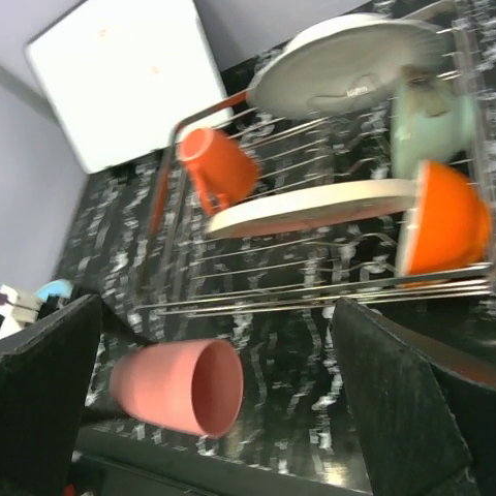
Where should a robot be, left or right of the white plate seen at (342, 64), to pull it away from the side edge of the picture it's nearest?
Answer:
Left.
If the two objects were slid sideways until they lined up along the camera's line of sight, which would block the other from view, the orange mug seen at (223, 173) or the frosted pink cup?
Answer:
The frosted pink cup.
Which direction should the frosted pink cup be pushed, away from the camera or toward the camera, so it ends up the same distance from the lens as the orange mug?
Answer:
Away from the camera.
